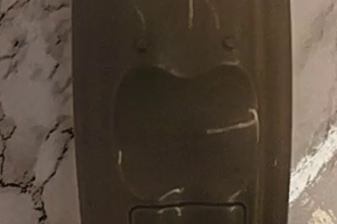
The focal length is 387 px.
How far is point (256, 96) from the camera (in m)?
0.078
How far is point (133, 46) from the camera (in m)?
0.077
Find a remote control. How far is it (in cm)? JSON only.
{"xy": [182, 127], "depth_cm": 7.6}
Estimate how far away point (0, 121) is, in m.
0.095
